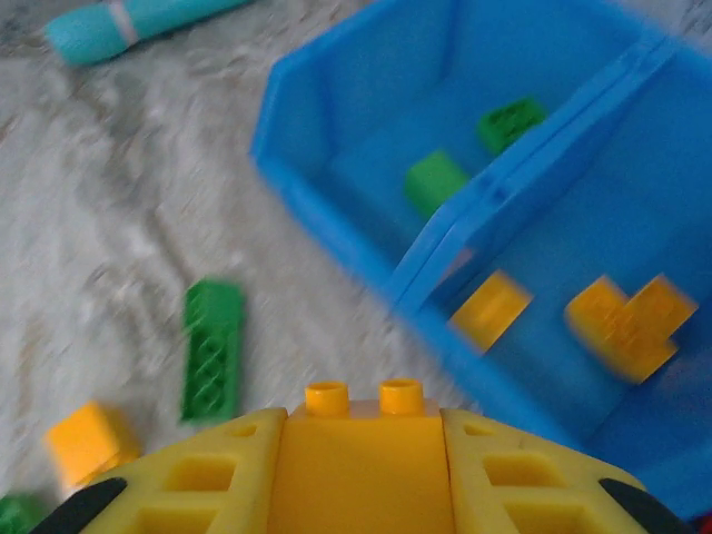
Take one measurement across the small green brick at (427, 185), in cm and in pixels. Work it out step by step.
Real span ≈ 4.4 cm
Endpoints: (410, 201), (453, 162)
Span in pixels = √((453 - 410)² + (201 - 162)²) = 58 px
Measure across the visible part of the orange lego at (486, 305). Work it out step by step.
Real span ≈ 3.1 cm
Endpoints: (473, 292), (508, 325)
Span in pixels = √((508 - 473)² + (325 - 292)²) = 48 px
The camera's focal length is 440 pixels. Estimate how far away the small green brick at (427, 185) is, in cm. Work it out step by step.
Depth = focal length · real span / span in pixels = 440 · 4.4 / 58 = 33.4 cm
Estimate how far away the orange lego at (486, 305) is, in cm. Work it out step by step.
Depth = focal length · real span / span in pixels = 440 · 3.1 / 48 = 28.4 cm
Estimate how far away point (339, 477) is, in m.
0.07
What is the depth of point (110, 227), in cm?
35.2
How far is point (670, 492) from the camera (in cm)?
19.0
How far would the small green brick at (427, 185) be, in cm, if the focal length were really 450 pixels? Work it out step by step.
Depth = focal length · real span / span in pixels = 450 · 4.4 / 58 = 34.1 cm
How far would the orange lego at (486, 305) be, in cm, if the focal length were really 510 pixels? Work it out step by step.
Depth = focal length · real span / span in pixels = 510 · 3.1 / 48 = 32.9 cm
